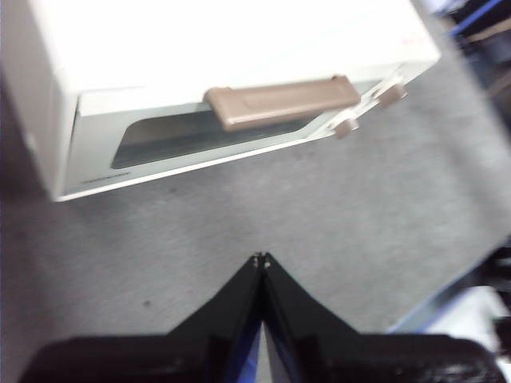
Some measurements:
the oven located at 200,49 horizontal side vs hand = left
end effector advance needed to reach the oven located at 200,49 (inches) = 5.0
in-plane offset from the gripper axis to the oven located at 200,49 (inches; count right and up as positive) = (-1.5, 2.9)
